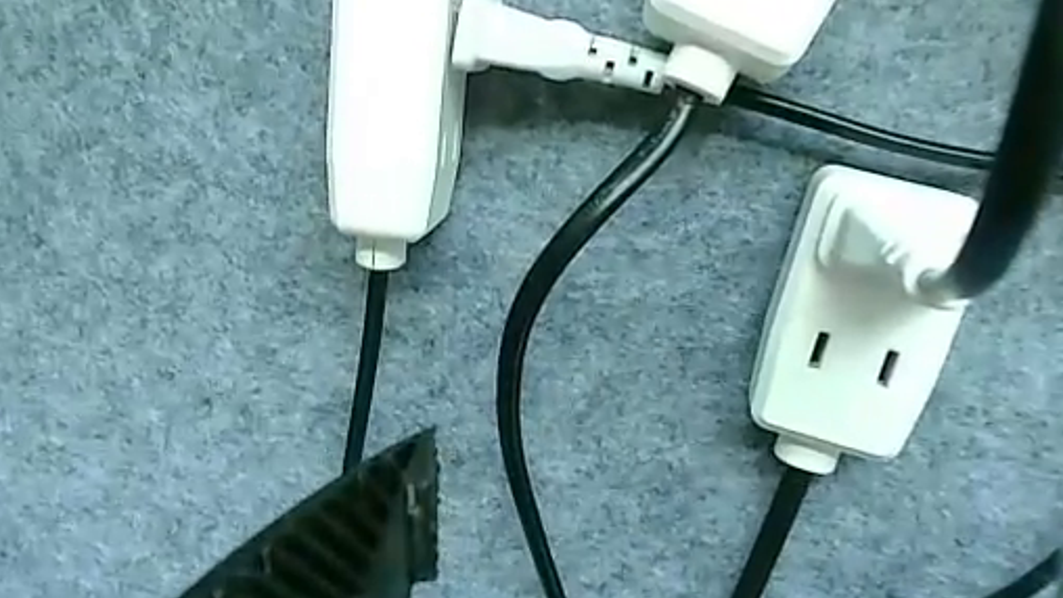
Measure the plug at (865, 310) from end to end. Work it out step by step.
Physical size ≈ 5.4 cm
Edges: (816, 471), (906, 182)
Size in pixels = √((906 - 816)² + (471 - 182)²) = 303 px
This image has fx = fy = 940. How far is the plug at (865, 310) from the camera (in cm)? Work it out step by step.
Distance = focal length × physical size / size in pixels = 940 × 5.4 / 303 = 16.8 cm
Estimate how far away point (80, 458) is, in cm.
22.8
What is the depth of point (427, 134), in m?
0.163
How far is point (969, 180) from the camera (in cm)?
17.1
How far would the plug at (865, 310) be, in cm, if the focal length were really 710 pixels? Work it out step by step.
Distance = focal length × physical size / size in pixels = 710 × 5.4 / 303 = 12.7 cm
